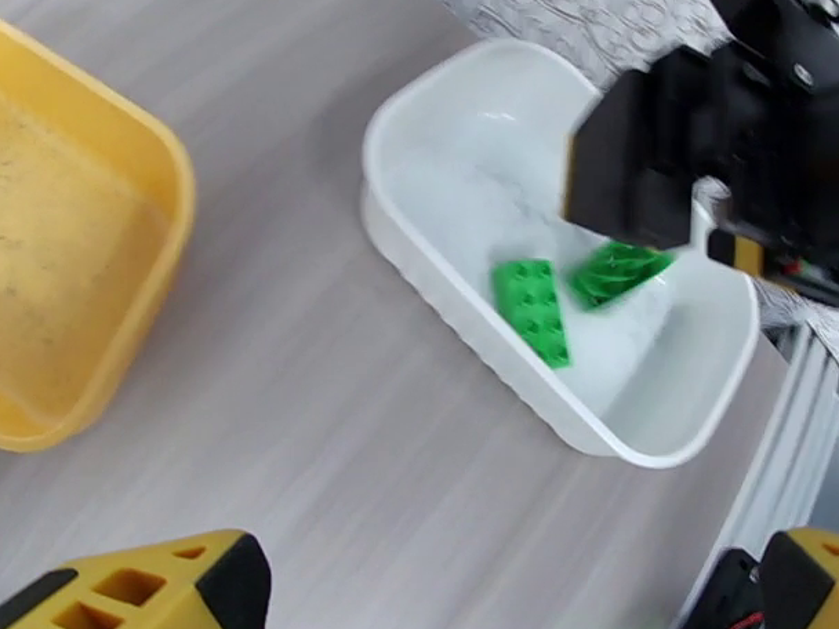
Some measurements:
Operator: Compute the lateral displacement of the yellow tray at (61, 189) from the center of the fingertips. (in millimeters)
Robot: About 236 millimeters left.
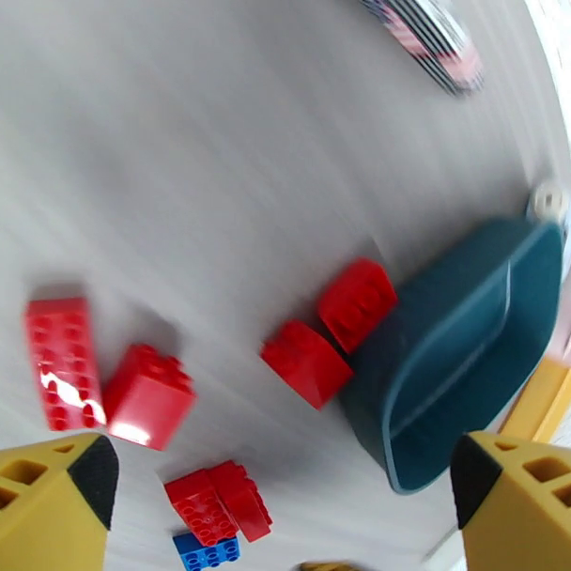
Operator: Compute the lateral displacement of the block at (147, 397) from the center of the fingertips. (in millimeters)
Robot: About 59 millimeters left.
